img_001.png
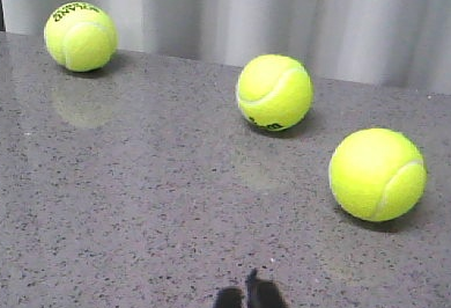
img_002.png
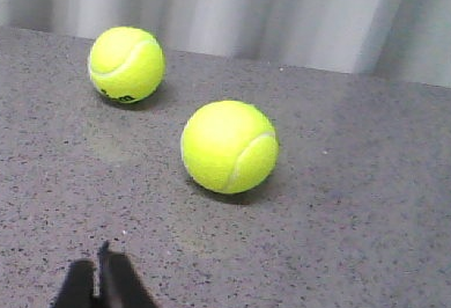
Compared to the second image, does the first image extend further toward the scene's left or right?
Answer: Left
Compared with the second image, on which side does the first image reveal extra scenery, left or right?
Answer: Left
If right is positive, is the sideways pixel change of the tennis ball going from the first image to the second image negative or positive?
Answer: Negative
